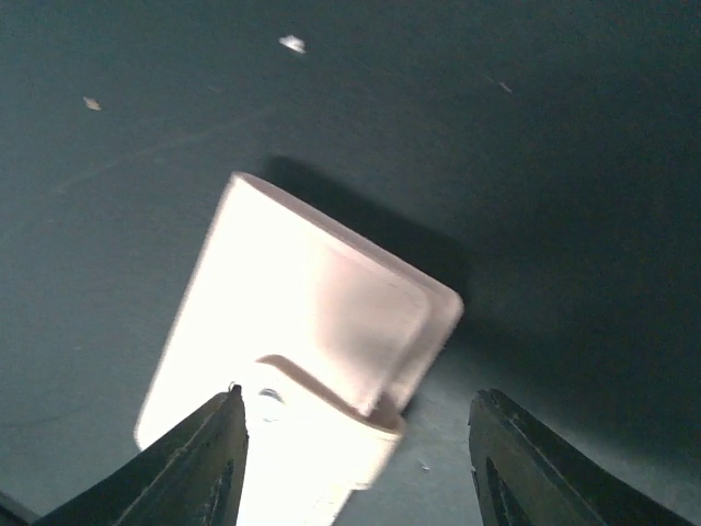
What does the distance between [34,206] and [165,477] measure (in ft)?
0.606

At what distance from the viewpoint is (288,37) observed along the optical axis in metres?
0.136

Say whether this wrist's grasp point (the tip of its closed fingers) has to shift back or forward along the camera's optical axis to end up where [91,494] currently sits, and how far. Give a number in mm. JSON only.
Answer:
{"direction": "back", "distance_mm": 40}

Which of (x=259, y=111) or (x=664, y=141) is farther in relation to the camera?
(x=259, y=111)

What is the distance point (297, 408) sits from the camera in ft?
0.404

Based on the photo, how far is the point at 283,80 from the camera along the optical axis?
138mm

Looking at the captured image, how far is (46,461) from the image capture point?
0.206 metres

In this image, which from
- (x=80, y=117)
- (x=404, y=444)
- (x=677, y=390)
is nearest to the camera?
(x=677, y=390)

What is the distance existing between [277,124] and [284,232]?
1.58 inches

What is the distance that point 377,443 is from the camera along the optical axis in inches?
4.71

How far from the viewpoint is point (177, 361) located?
0.478ft

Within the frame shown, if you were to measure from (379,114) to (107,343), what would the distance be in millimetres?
147

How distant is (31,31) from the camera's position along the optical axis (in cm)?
18.3

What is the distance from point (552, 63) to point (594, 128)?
0.065 feet

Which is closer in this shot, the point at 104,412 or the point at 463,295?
the point at 463,295

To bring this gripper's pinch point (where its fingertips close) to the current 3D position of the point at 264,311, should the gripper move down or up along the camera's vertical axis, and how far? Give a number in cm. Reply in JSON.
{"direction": "up", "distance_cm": 1.9}

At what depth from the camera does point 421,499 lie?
5.20 inches

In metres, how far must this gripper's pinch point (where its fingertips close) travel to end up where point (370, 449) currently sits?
0.032

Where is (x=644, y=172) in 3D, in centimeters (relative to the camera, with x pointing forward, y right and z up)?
(10.2, 7.2, 2.2)

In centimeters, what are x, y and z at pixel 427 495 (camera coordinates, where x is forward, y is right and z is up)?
(13.1, 2.5, -7.1)

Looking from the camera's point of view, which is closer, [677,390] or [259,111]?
[677,390]

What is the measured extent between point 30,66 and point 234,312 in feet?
0.507

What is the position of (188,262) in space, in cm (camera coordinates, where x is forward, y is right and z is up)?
(16.0, -5.9, 0.1)

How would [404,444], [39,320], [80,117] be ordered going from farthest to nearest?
[39,320]
[80,117]
[404,444]

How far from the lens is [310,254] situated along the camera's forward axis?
122 millimetres

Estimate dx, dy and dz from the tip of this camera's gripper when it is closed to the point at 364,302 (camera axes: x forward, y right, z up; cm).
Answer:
(2.1, 0.2, 2.3)

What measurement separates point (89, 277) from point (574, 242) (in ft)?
0.605
